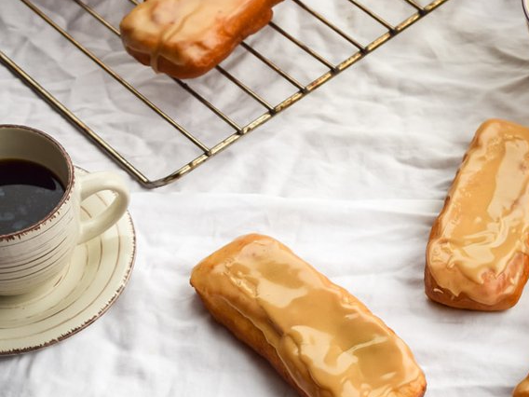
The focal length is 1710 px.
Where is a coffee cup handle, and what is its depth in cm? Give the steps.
Location: (110, 211)
Opposite edges: (95, 237), (109, 172)
Span in pixels = √((109 - 95)² + (237 - 172)²) = 66 px
Actual span ≈ 3.4 cm
Depth = focal length × actual span / span in pixels = 1710 × 3.4 / 66 = 88.1 cm
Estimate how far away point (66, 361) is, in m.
0.880
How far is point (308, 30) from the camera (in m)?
1.020
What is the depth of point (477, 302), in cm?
86.9
